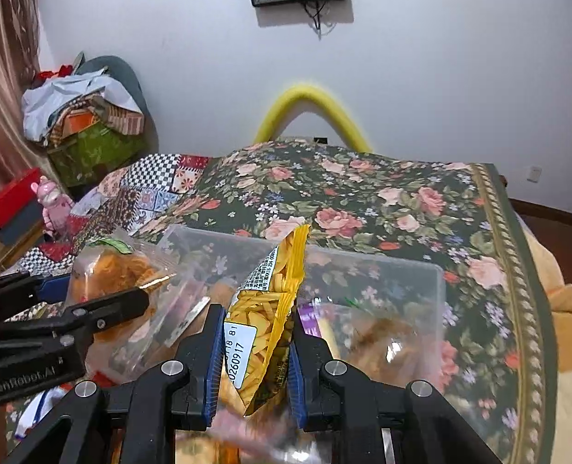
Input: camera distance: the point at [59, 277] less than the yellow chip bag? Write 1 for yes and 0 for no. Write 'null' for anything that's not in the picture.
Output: 0
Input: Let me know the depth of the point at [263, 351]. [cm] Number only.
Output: 9.1
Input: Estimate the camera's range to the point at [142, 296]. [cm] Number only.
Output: 14.7
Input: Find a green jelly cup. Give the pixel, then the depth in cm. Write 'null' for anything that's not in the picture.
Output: null
